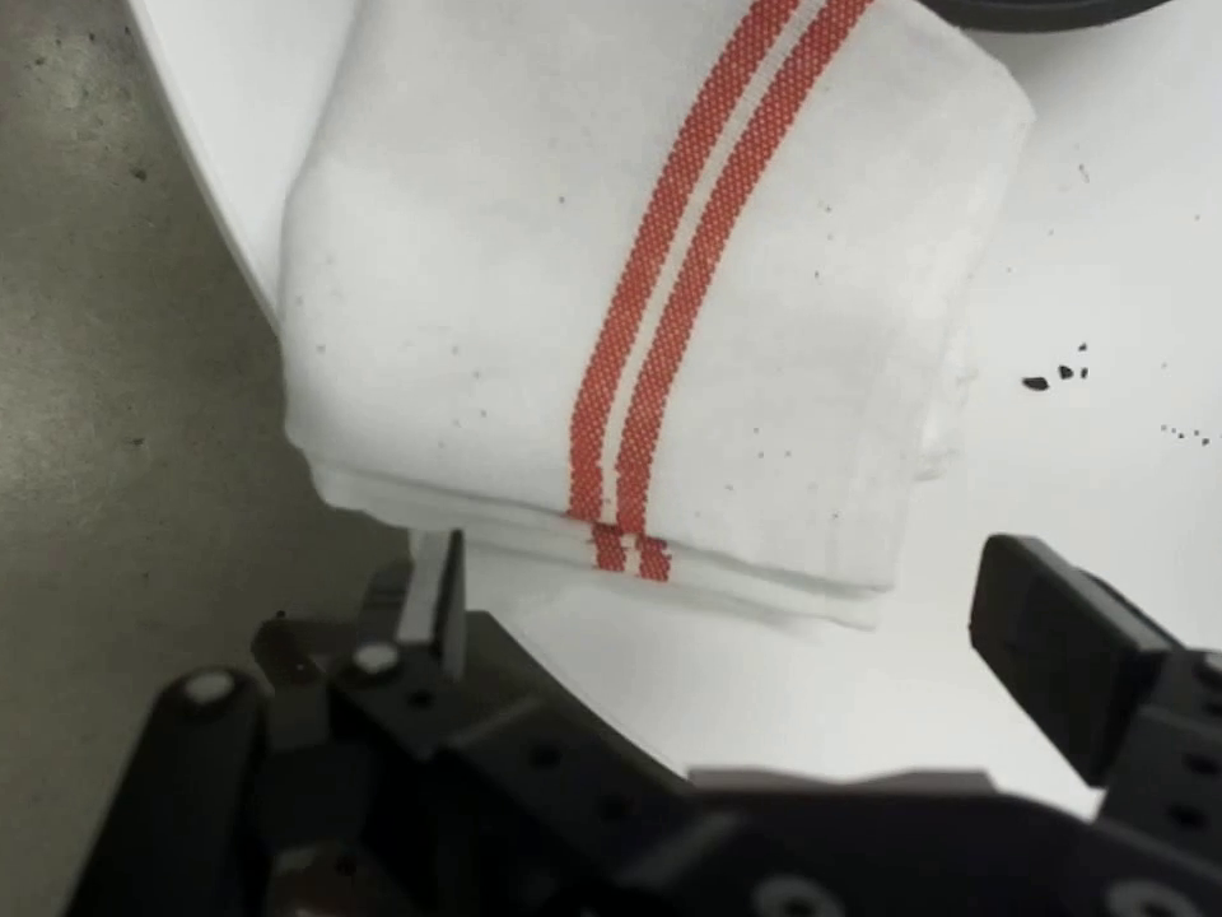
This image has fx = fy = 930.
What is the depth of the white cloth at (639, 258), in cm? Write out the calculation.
Physical size ≈ 17.3 cm
Endpoints: (298, 182), (953, 328)
Size in pixels = sqrt((953 - 298)^2 + (328 - 182)^2) = 671 px
Distance from the camera = focal length * physical size / size in pixels = 930 * 17.3 / 671 = 24.0 cm
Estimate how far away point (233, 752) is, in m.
0.096
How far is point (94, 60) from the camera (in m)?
0.852
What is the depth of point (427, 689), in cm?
11.0
